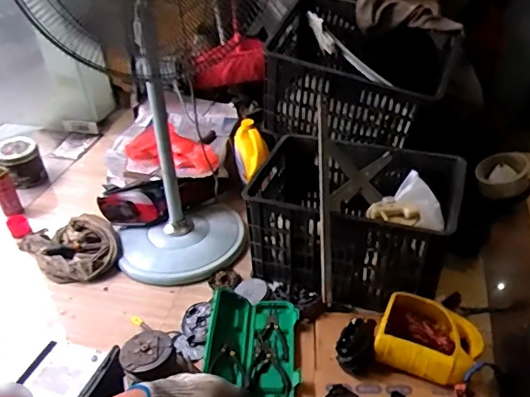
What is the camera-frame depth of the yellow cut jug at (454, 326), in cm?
113.0
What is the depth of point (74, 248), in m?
1.456
